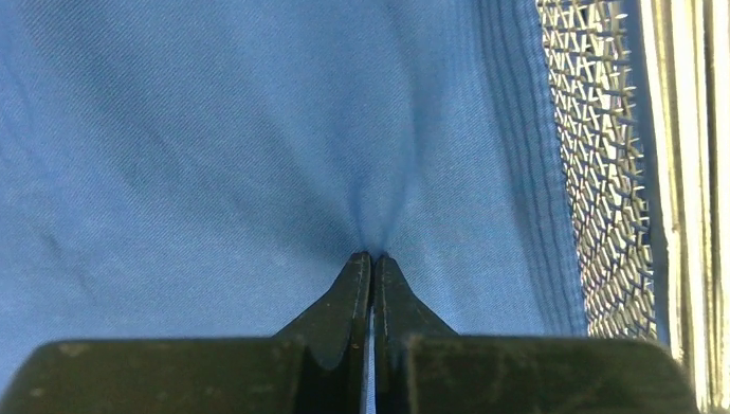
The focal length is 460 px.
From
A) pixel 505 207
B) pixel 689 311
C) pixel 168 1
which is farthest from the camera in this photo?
pixel 505 207

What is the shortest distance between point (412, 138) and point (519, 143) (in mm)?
31

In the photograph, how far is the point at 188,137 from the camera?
0.132 metres

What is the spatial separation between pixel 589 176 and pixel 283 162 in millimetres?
85

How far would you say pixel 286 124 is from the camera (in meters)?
0.130

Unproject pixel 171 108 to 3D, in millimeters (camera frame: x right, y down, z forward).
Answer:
(-54, -27, 128)

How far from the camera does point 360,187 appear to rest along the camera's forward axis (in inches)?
5.40

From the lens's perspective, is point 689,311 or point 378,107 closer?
point 689,311

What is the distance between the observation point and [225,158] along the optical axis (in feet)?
0.440

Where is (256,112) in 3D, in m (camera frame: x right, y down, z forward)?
(-0.030, -0.026, 0.129)

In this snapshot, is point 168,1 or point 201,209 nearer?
point 168,1

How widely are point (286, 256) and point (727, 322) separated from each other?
11.3 centimetres

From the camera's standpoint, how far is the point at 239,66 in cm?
12.4

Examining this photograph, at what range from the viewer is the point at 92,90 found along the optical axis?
4.97 inches

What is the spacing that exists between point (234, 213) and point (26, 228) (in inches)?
2.55

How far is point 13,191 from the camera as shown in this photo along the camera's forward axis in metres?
0.138

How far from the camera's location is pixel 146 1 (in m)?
0.118

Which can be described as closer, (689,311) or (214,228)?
(689,311)

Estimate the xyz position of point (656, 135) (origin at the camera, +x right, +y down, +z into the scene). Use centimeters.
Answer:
(4.0, -1.0, 6.1)

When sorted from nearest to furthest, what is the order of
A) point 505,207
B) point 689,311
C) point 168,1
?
point 689,311, point 168,1, point 505,207

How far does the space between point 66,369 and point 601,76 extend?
0.360 ft

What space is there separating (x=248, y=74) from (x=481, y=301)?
3.98 inches

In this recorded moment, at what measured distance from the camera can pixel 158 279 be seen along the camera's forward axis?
149mm
